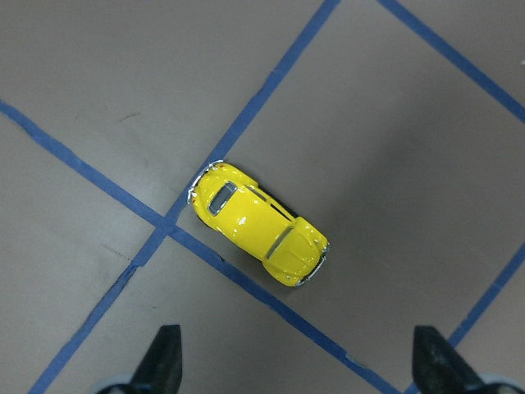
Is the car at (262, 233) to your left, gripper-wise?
Yep.
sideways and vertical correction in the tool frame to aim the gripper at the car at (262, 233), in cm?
Move the gripper 1.5 centimeters to the left and 2.5 centimeters up.
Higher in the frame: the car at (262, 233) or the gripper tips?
In the frame, the car at (262, 233) appears higher than the gripper tips.
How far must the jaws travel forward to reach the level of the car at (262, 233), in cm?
That'd be 8.7 centimeters.
